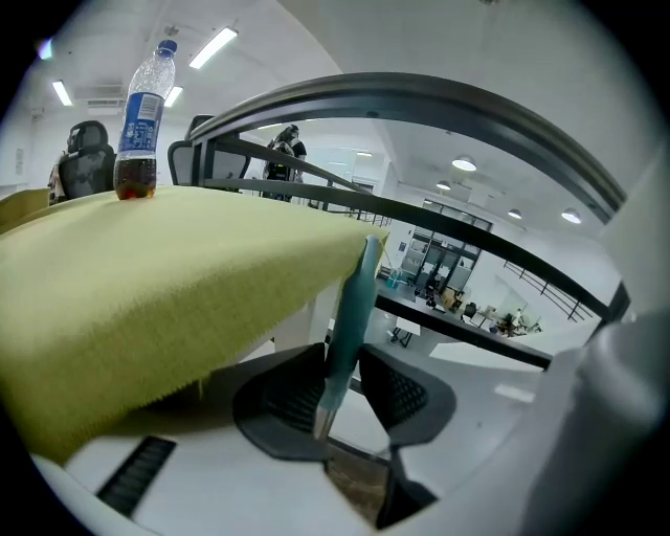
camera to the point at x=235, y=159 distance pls It's roughly 76.7cm from the lens.
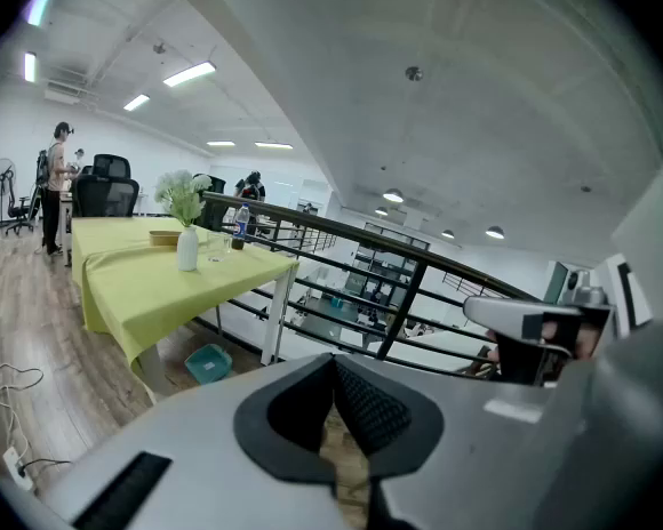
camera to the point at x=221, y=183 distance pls It's roughly 131.3cm from the lens.
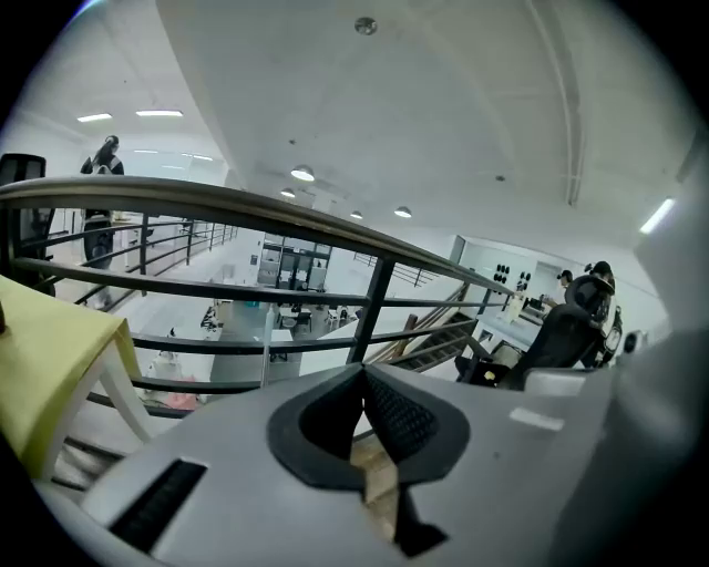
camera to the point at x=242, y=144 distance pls It's roughly 235.0cm from the lens.
